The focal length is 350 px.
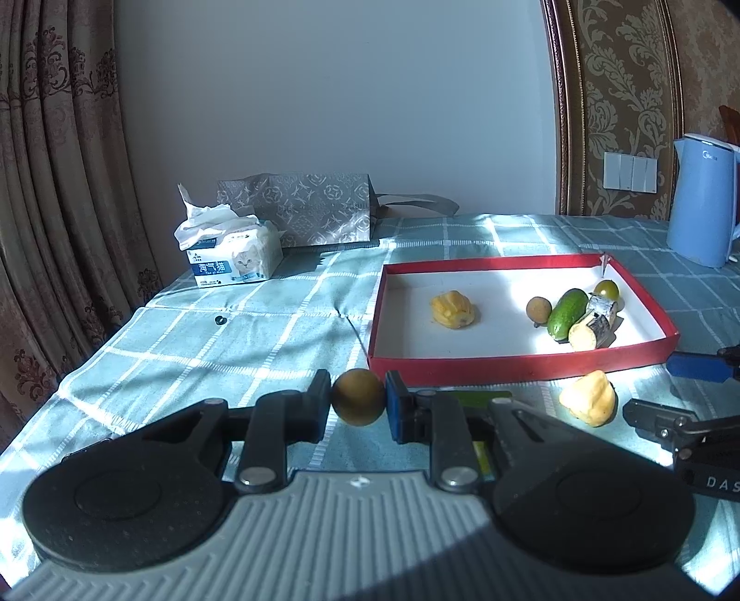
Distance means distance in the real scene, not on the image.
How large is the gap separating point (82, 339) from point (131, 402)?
2.212 ft

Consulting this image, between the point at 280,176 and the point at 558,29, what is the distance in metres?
0.682

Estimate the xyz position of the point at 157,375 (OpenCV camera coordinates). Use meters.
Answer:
(-0.226, 0.093, 0.331)

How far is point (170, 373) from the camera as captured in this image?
0.333 meters

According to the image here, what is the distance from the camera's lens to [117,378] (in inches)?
12.99

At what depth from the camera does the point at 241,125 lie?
818 millimetres

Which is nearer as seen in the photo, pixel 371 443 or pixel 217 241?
pixel 371 443

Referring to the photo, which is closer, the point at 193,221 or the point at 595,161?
the point at 193,221

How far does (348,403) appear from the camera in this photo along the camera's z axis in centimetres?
12.4

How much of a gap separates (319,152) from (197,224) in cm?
44.8

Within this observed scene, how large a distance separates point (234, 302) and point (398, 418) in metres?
0.406

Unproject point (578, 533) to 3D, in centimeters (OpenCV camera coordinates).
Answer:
(3.7, 4.1, 3.8)

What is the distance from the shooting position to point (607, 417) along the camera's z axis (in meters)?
0.200

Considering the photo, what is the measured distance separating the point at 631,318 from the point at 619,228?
0.360 m

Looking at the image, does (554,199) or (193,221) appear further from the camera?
(554,199)

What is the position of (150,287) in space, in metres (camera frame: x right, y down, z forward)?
(-0.723, -0.018, 1.045)

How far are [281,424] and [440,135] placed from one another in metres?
0.809

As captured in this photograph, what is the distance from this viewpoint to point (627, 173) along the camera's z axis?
600mm

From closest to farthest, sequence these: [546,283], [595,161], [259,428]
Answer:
[259,428] → [546,283] → [595,161]

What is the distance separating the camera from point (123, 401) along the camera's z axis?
29.2cm

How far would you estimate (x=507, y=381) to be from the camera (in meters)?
0.266

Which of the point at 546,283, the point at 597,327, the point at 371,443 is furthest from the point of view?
the point at 546,283

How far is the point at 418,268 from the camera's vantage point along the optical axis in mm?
430
